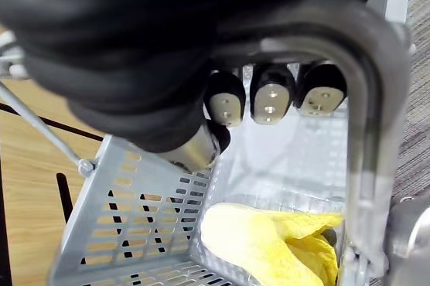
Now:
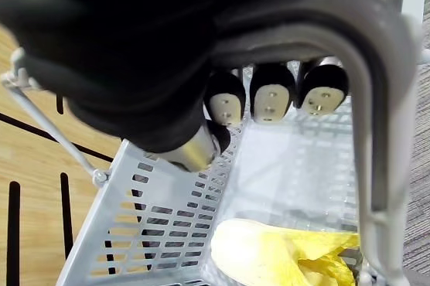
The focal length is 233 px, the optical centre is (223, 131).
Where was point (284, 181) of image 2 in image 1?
[306, 132]
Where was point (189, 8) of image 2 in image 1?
on the gripper
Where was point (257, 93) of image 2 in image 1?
on the gripper
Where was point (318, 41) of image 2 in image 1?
on the gripper
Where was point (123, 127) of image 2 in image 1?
on the gripper
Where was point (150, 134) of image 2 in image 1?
on the gripper
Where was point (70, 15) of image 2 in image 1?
on the gripper
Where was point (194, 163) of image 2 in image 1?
on the gripper
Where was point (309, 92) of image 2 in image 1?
on the gripper
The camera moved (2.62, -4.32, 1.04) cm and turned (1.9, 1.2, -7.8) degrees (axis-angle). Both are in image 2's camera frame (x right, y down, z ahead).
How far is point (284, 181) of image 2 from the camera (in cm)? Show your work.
Match in image 1: (306, 132)
Lens distortion: small
Without the rotation = (306, 132) rotated by (-1.9, -1.2, 7.8) degrees = (299, 151)
Shift in y = 151 - 181 = -30 px
Pixels from centre = 151 - 131 = 20 px
Depth = (focal length × move down - pixels from centre × move ahead) / shift = (233 × (-4.32) - 20 × 1.04) / (-30) = (-1006.56 - 20.8) / (-30) = -1027.36 / (-30) = 34.2 cm
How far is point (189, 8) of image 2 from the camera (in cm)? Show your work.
Match in image 1: it moves with the camera, so can't triangulate
Depth by eye ≈ 5.1 cm
